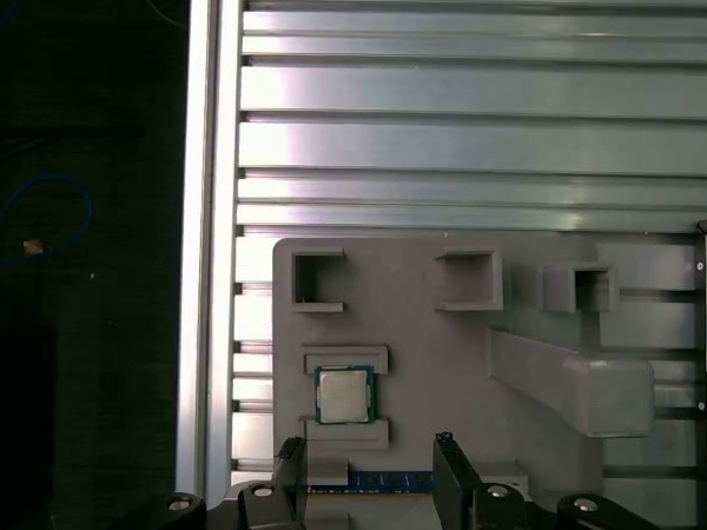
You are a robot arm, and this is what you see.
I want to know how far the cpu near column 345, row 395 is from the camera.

I'd estimate 29.4 centimetres.

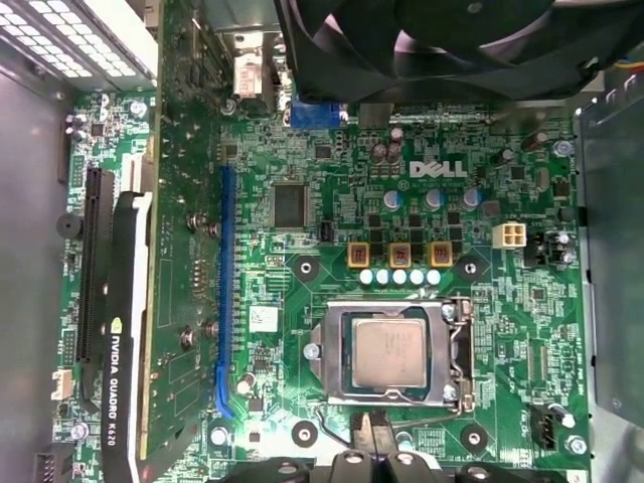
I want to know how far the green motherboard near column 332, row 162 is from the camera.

I'd estimate 18.7 centimetres.

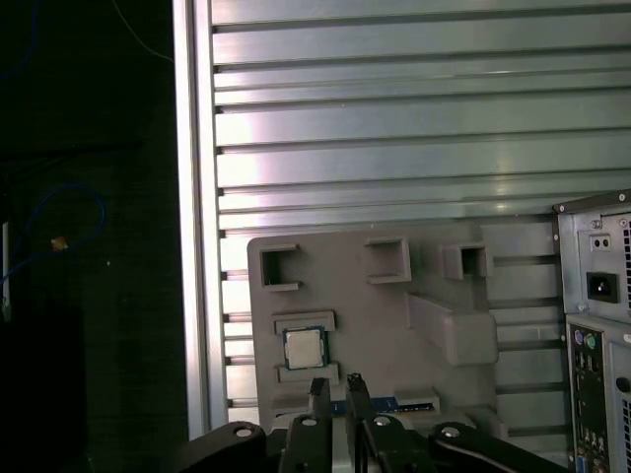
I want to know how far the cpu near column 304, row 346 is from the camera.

I'd estimate 34.5 centimetres.

